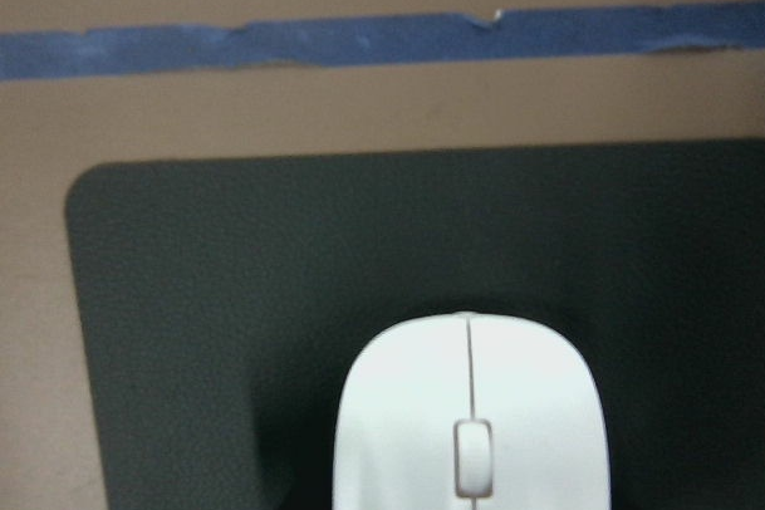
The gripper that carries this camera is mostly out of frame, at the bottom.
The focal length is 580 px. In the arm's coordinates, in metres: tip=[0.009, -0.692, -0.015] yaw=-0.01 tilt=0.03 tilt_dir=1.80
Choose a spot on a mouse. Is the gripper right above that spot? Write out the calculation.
Mouse: at (470, 465)
Where the gripper would land: (447, 496)
Error right in the picture: about 0.003 m
Error up in the picture: about 0.024 m
Picture right, in the arm's axes = (cos(yaw), sin(yaw)) = (cos(-0.01), sin(-0.01)) = (1.000, -0.010)
Picture up, in the arm's axes = (-sin(yaw), cos(yaw)) = (0.010, 1.000)
Move = error right * picture right + error up * picture up = 0.003 * (1.000, -0.010) + 0.024 * (0.010, 1.000) = (0.003, 0.024) m
New position = tip + move = (0.009, -0.692) + (0.003, 0.024) = (0.012, -0.668) m
Distance to move = sqrt(0.003^2 + 0.024^2) = 0.024 m
Lined up (within 0.02 m)? 0.024 >= 0.02, so no
